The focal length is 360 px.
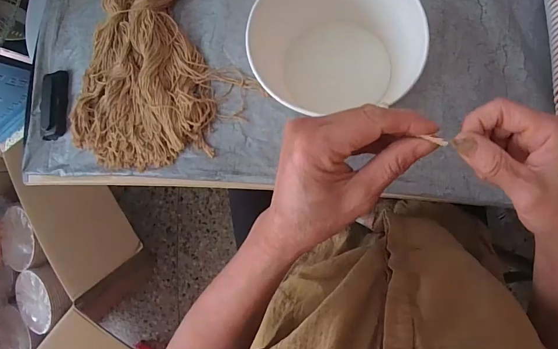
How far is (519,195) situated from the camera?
0.201 m

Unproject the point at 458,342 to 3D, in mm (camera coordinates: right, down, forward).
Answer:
(128, 119, 214)

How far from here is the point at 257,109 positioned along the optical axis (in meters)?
0.452

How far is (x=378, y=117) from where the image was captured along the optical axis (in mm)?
217

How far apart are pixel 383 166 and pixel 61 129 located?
516 mm

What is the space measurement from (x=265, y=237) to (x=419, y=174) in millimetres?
242

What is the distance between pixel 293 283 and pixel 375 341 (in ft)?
0.667

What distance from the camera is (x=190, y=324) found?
311 millimetres

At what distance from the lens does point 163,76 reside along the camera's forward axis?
1.494ft

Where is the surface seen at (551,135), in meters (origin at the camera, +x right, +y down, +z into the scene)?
(0.180, -0.035, 0.191)

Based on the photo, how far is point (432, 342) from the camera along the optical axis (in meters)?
0.219

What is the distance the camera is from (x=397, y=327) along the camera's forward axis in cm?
23.9

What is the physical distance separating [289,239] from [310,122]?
8.5cm

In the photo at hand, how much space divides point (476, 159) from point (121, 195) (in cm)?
122.2

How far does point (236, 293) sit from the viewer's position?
293 mm

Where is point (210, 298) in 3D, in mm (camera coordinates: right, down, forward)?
(-64, 108, 306)

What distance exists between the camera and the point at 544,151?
0.194 m
